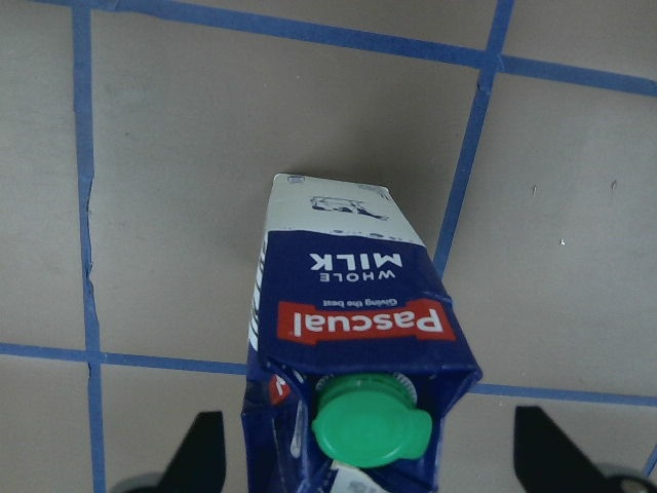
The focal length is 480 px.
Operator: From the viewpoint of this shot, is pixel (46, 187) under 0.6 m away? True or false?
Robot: true
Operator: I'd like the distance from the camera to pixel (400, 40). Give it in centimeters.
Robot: 28.0 cm
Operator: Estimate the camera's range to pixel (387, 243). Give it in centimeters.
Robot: 20.4 cm
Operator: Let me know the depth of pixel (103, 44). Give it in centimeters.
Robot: 27.2 cm
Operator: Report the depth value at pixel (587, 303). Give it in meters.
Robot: 0.358 m
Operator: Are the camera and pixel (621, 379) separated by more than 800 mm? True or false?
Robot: false
